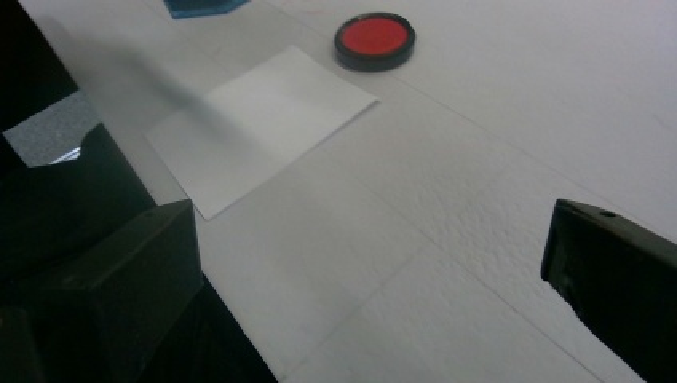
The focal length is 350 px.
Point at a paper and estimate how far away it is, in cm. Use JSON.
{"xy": [227, 142], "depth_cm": 25.5}
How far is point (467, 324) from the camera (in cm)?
17.1
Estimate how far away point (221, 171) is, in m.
0.24
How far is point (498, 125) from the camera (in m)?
0.24
